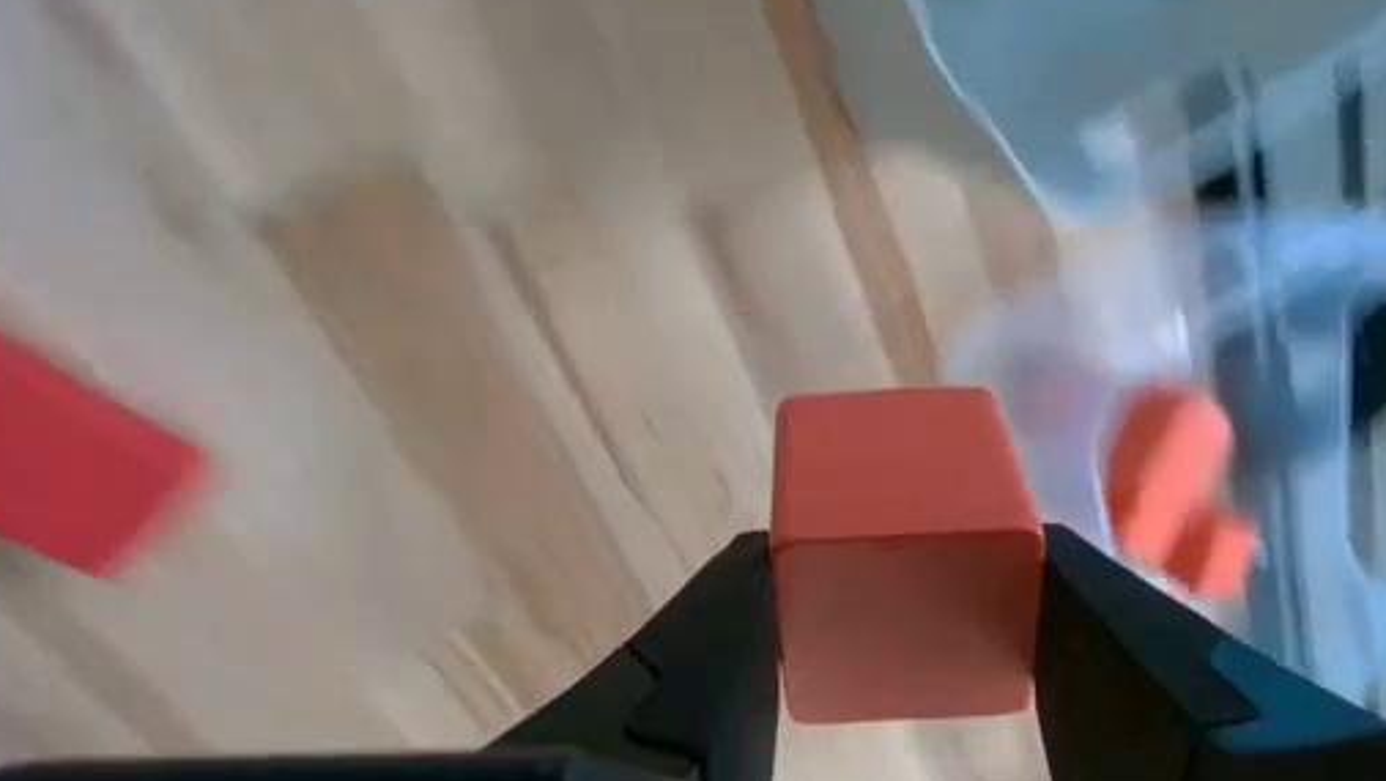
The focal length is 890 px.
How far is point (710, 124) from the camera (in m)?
0.236
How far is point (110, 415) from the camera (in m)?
0.179
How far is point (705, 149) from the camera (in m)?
0.237
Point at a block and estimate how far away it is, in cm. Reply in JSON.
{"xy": [908, 535], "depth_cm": 9.3}
